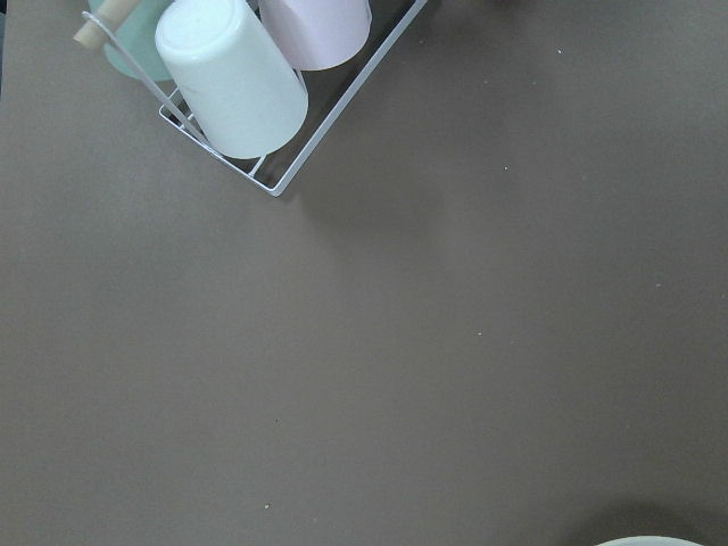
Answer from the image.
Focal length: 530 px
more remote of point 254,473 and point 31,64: point 31,64
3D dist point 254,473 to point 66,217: 27.5 cm
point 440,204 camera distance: 42.3 cm
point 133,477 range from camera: 41.0 cm
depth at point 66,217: 46.2 cm
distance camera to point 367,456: 39.1 cm
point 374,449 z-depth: 39.2 cm
